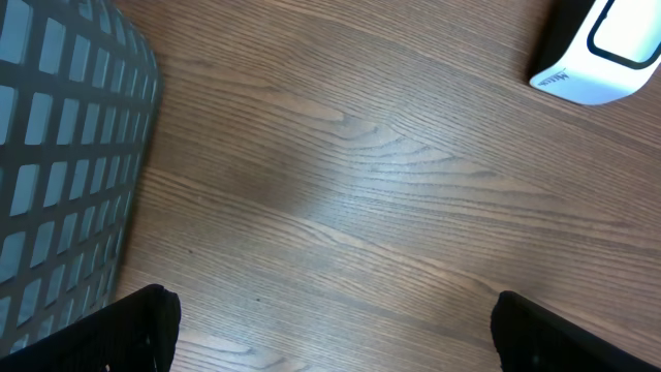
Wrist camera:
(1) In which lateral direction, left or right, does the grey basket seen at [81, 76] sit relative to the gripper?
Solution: left
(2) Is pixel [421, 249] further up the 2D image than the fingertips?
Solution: yes
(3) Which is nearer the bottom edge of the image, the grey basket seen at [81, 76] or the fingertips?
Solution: the fingertips
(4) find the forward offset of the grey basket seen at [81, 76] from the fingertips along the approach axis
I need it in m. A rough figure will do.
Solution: 0.12
